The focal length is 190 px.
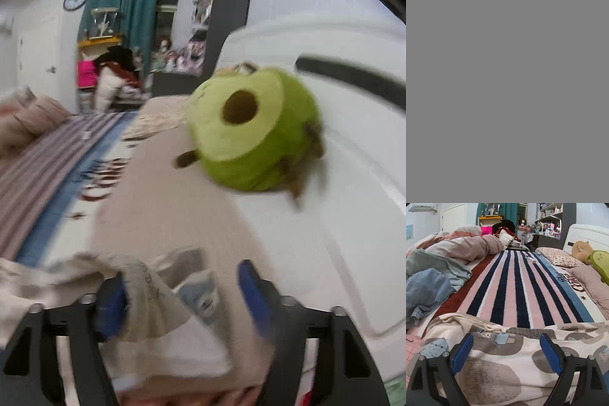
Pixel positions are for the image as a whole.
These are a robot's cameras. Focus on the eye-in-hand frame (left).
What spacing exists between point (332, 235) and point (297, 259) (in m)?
0.123

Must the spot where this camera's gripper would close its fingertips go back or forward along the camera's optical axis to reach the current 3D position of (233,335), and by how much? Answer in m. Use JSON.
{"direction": "forward", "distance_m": 0.026}

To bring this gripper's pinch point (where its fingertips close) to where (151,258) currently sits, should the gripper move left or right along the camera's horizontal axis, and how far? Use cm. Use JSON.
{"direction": "left", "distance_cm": 5.4}

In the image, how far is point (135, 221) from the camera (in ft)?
0.950

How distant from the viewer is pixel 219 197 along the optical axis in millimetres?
348

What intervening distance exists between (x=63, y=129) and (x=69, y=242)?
2.747ft

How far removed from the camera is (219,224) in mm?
283

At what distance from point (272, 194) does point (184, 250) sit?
0.206m

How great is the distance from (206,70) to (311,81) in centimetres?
101.2

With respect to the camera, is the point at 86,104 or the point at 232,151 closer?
the point at 232,151

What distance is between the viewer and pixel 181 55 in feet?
6.675

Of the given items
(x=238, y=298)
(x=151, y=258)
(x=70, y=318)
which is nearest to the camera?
(x=70, y=318)

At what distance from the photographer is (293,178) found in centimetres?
31.1

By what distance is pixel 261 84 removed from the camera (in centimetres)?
32.0

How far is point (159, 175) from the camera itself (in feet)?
1.310

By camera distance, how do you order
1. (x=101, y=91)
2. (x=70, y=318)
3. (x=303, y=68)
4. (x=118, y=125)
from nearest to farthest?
(x=70, y=318) < (x=303, y=68) < (x=118, y=125) < (x=101, y=91)

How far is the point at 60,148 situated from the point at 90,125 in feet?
0.958

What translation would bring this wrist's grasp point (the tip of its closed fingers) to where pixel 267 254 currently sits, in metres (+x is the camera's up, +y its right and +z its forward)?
(-0.020, 0.092, 0.098)

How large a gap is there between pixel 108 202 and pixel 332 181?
434mm

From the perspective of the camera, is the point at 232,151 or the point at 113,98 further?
the point at 113,98

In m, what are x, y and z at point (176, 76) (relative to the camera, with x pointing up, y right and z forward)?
(0.860, -0.162, 1.096)

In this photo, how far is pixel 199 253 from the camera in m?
0.228

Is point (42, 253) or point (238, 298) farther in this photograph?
point (42, 253)

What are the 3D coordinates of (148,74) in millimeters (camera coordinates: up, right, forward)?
(1814, -706, 2183)

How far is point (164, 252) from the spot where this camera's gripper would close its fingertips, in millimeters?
118

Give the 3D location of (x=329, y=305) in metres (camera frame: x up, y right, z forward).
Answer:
(-0.116, 0.153, 0.166)

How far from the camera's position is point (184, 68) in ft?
3.634
